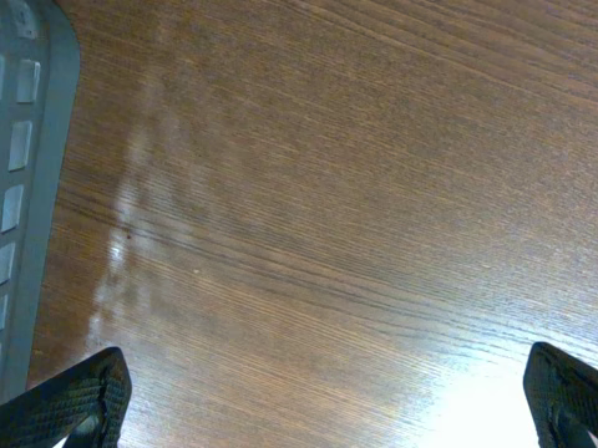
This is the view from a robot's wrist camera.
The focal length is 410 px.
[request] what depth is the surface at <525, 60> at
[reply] about 8.3 inches
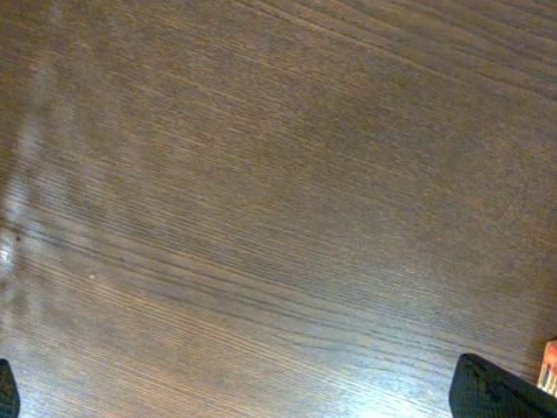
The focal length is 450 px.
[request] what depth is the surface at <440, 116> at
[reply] about 9.4 inches
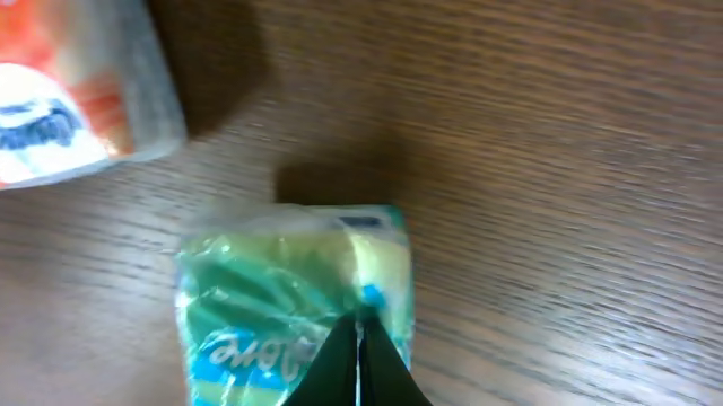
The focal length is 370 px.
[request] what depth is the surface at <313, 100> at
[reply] about 3.8 inches
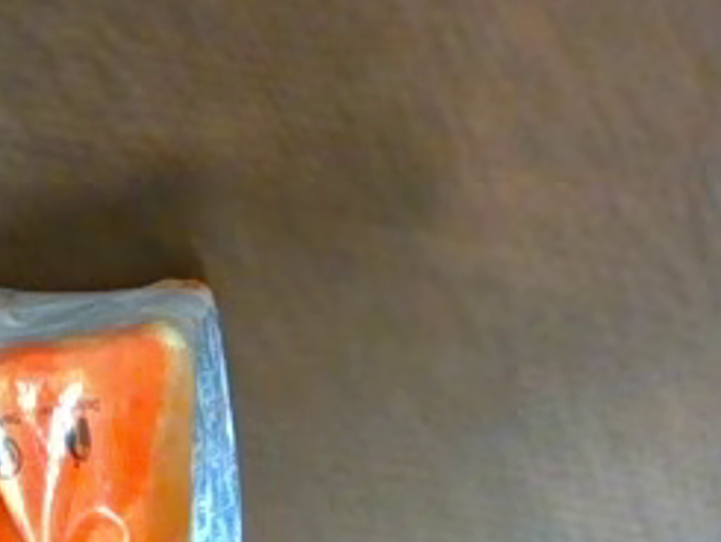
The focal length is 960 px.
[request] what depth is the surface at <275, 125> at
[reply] about 4.0 inches
